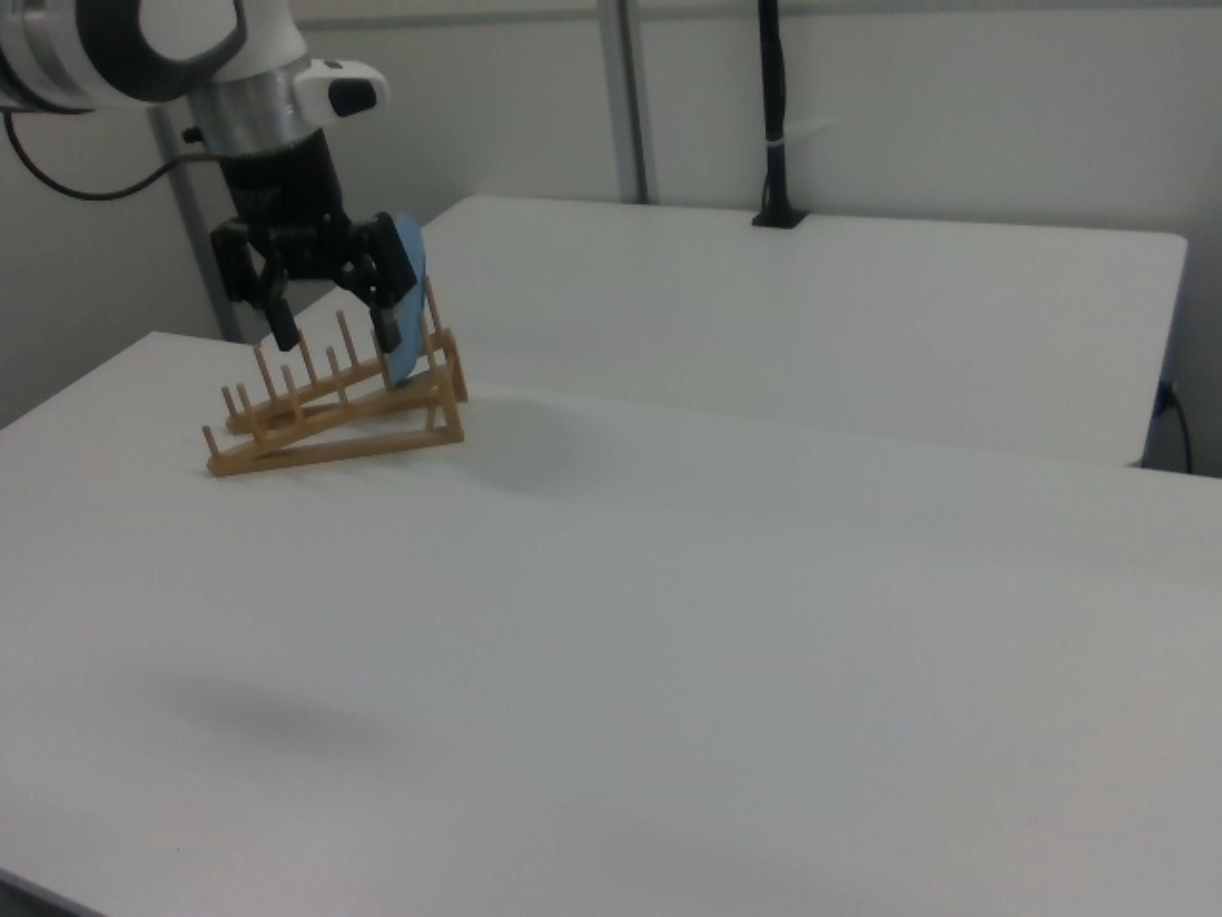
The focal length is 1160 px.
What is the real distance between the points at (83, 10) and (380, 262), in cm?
25.1
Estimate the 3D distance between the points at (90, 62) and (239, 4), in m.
0.104
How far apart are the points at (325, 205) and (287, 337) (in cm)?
13.5
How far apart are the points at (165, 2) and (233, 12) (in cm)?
5.1
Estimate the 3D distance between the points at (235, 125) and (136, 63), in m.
0.104
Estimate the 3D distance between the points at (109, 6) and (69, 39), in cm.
3.1
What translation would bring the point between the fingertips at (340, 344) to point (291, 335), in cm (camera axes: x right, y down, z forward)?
-4.2, -0.9, 1.2
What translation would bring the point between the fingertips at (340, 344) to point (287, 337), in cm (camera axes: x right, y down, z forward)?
-4.4, -0.7, 0.7
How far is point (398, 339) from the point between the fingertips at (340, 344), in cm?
5.6
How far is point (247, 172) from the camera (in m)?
0.790
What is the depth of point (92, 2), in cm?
64.3
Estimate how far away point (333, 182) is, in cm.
82.5
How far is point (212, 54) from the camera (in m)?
0.697
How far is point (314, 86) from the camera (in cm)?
77.7
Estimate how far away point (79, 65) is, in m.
0.661
